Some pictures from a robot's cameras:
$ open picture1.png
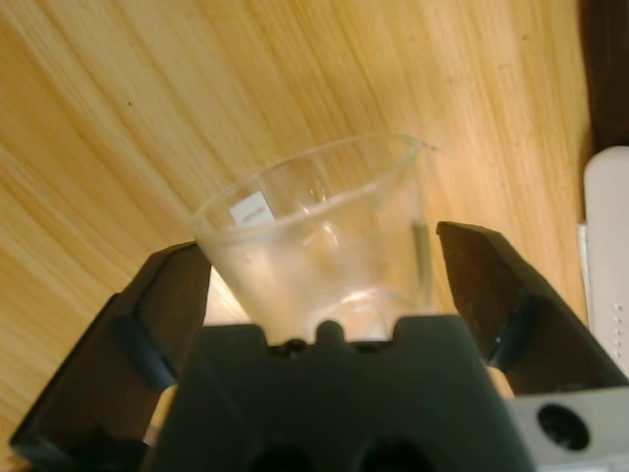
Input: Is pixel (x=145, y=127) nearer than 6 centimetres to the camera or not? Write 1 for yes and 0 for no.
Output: 0
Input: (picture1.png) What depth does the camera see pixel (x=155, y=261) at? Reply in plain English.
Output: About 9 centimetres from the camera.
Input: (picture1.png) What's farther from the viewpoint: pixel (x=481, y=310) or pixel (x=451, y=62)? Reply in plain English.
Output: Looks like pixel (x=451, y=62).
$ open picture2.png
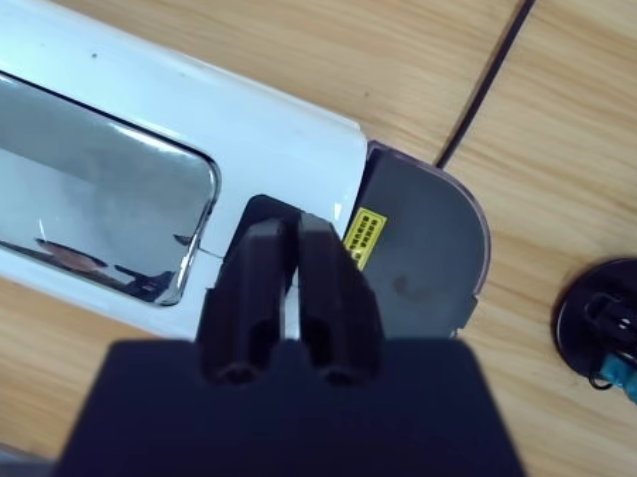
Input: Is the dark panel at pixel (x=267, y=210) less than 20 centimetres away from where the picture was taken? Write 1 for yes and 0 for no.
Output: 1
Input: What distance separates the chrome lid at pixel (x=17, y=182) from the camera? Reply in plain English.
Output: Its depth is about 12 centimetres.
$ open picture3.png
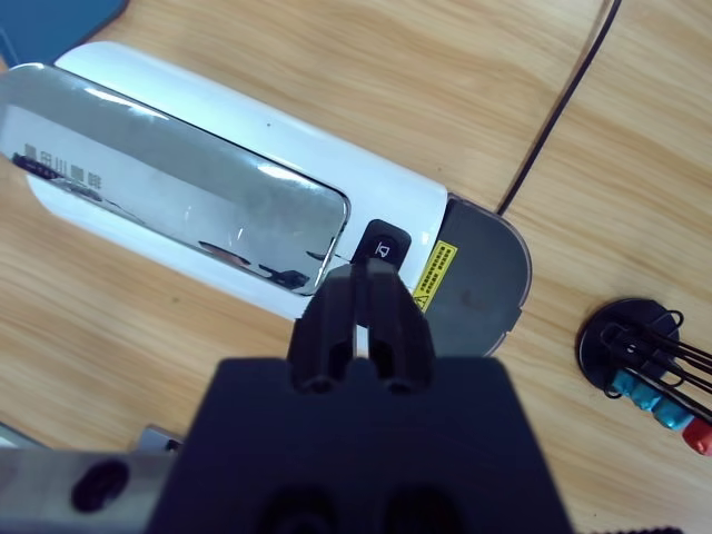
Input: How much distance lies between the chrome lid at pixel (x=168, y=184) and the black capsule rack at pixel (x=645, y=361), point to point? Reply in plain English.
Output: Just about 46 centimetres.
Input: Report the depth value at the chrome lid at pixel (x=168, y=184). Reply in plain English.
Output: Maybe 14 centimetres.
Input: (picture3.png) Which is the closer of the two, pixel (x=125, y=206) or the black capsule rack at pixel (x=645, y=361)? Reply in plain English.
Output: That's pixel (x=125, y=206).
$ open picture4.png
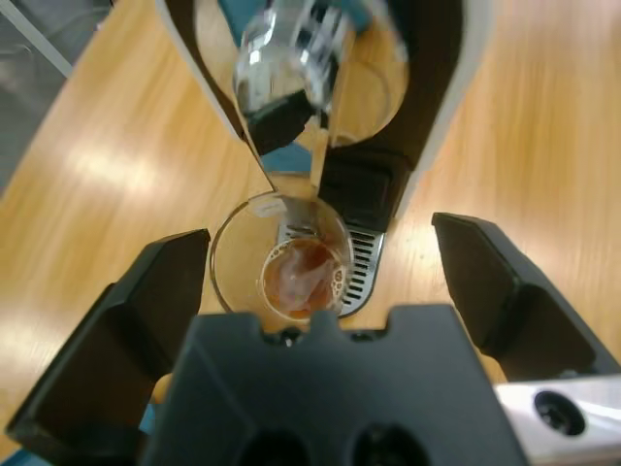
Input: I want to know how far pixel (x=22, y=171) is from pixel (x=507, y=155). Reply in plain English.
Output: Just about 50 centimetres.
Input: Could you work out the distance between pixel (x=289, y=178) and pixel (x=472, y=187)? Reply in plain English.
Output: Looks like 21 centimetres.
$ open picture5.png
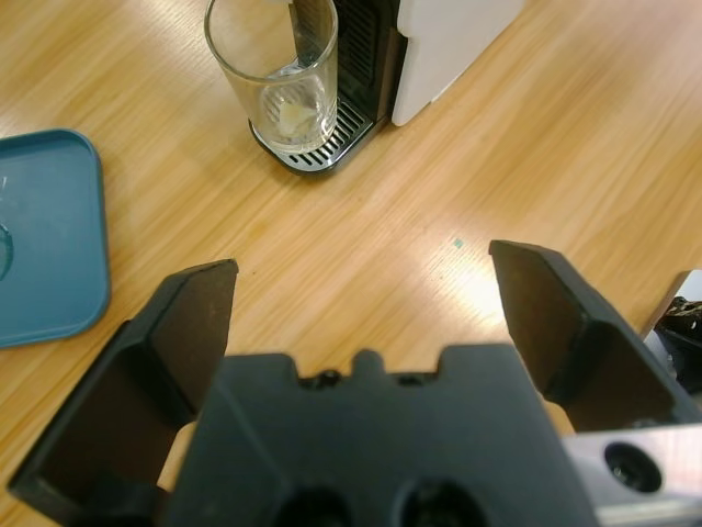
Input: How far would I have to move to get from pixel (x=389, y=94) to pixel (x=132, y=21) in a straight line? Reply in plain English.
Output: Roughly 25 centimetres in a straight line.
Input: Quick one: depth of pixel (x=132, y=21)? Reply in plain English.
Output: Maybe 29 centimetres.
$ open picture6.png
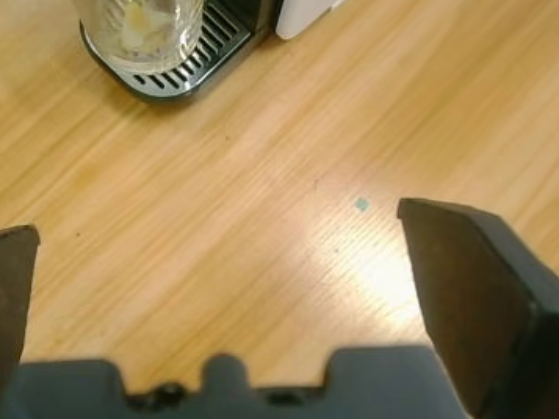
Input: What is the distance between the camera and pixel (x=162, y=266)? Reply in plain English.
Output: It's roughly 27 centimetres from the lens.
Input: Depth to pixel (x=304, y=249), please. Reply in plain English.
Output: Estimated at 29 centimetres.
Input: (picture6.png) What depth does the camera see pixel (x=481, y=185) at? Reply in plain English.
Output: Close to 32 centimetres.
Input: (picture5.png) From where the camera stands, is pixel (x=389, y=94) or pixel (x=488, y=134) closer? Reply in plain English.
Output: It looks like pixel (x=389, y=94) is nearer.
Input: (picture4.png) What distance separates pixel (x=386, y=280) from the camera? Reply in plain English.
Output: About 24 centimetres from the camera.
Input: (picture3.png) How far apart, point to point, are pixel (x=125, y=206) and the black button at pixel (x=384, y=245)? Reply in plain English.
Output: They're about 12 centimetres apart.
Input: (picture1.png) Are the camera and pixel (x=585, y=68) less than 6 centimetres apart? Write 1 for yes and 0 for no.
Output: 0
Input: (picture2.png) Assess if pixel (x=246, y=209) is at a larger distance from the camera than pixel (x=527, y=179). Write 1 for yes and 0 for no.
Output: 0
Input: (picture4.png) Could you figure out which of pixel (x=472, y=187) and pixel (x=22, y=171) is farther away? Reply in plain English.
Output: Pixel (x=22, y=171) is more distant.
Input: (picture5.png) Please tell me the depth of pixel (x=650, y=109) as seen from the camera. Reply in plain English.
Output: It's 31 centimetres away.
